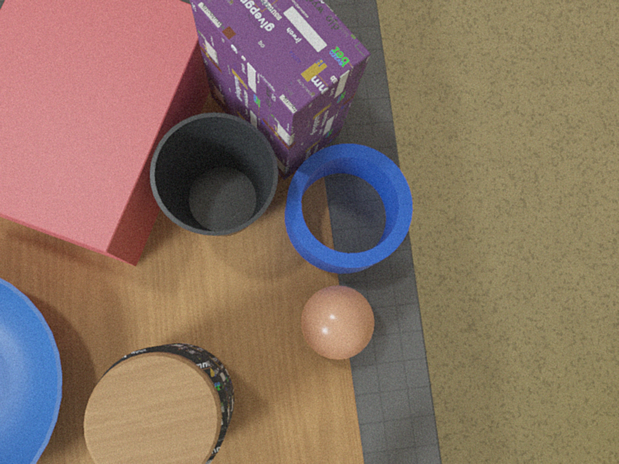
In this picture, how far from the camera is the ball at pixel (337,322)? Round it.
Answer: Around 0.43 metres.
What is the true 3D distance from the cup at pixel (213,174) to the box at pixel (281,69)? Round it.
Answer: Around 0.16 metres.
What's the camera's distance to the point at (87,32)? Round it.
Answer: Around 0.41 metres.
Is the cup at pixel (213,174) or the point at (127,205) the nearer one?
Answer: The point at (127,205).
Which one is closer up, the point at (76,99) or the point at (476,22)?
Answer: The point at (76,99).
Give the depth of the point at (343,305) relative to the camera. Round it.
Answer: Around 0.43 metres.
